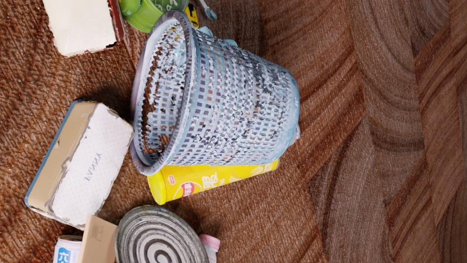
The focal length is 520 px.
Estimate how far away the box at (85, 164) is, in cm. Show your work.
Edge pixels: (108, 107), (52, 219)
True span parallel to the image plane ≈ 17.4 cm
Span in the image = sqrt((108 - 52)^2 + (219 - 107)^2) = 125 px
Depth = focal length * true span / span in the image = 520 * 17.4 / 125 = 72.4 cm
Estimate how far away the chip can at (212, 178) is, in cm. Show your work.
Edge pixels: (153, 197), (279, 159)
True span parallel to the image plane ≈ 21.6 cm
Span in the image = sqrt((279 - 153)^2 + (197 - 159)^2) = 132 px
Depth = focal length * true span / span in the image = 520 * 21.6 / 132 = 85.1 cm
